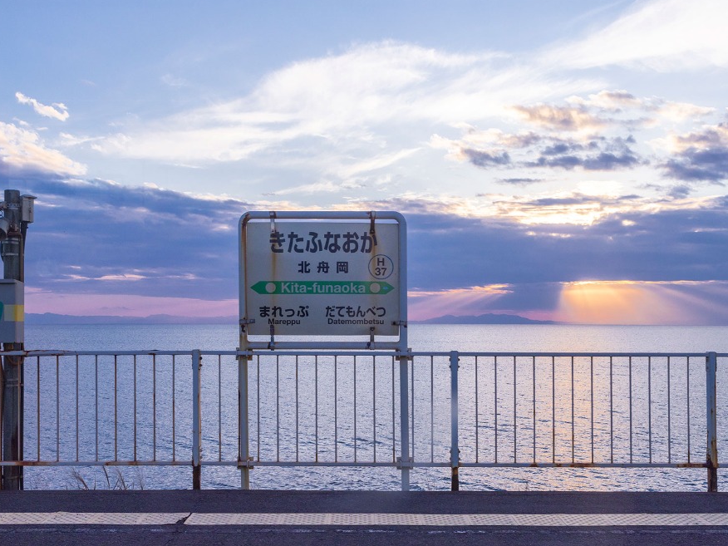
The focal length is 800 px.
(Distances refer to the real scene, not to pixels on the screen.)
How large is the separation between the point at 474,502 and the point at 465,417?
37.9 m

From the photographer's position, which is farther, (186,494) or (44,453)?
(44,453)

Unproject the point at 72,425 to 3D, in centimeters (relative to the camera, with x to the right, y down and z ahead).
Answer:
(-1532, 802, 4298)

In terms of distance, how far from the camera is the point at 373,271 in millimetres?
8609

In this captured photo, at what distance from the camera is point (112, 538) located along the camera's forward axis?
5506mm

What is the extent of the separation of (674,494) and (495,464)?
1.82 metres

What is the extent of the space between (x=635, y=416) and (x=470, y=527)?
40185 millimetres

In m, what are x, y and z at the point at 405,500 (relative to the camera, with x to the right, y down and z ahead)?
(0.36, 1.96, 6.86)

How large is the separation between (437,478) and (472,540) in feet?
61.3

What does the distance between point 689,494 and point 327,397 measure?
51879 mm

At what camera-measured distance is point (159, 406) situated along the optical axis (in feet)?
173

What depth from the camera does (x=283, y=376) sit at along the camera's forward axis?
73.8 m

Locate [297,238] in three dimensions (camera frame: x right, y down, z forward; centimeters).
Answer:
(-72, -37, 864)

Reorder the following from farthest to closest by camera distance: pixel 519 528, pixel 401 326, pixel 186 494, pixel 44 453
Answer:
pixel 44 453 → pixel 401 326 → pixel 186 494 → pixel 519 528

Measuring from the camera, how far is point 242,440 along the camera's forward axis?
8164mm

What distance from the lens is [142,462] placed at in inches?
317

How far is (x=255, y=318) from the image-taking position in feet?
28.2

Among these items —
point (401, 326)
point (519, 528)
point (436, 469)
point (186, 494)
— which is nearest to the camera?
point (519, 528)

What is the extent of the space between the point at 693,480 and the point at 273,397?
31177mm

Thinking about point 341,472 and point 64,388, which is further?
point 64,388

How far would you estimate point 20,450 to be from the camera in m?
9.18

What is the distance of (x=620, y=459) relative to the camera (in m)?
28.2
